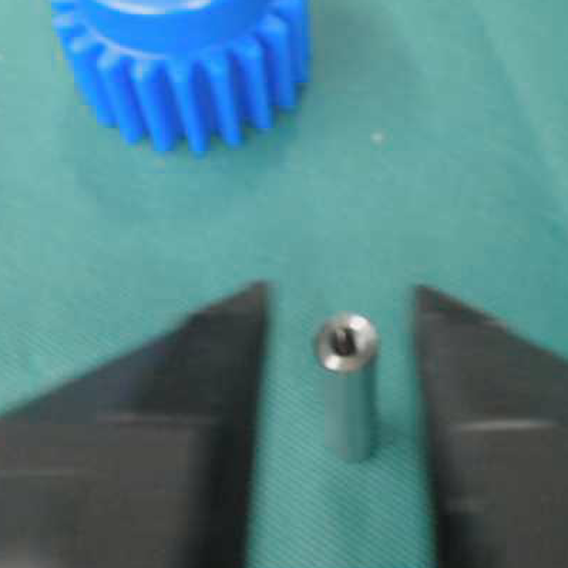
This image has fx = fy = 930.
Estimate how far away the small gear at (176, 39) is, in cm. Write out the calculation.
Actual span ≈ 6.2 cm
Edge pixels: (60, 39), (309, 39)
Span in the image = 309 − 60 = 249 px
Depth = focal length × actual span ÷ span in the image = 930 × 6.2 ÷ 249 = 23.2 cm
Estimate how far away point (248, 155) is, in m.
0.244
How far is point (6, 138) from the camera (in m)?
0.248
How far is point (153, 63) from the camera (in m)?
0.221
